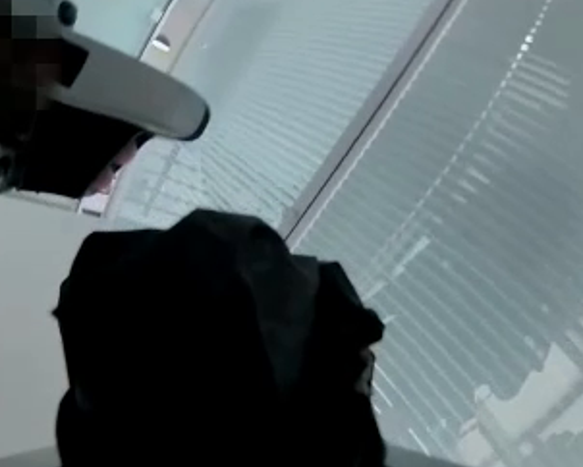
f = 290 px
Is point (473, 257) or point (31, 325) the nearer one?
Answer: point (31, 325)
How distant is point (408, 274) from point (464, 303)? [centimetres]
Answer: 10.0 cm
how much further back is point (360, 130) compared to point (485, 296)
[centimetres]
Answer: 19.7 cm
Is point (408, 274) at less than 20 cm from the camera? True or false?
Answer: false
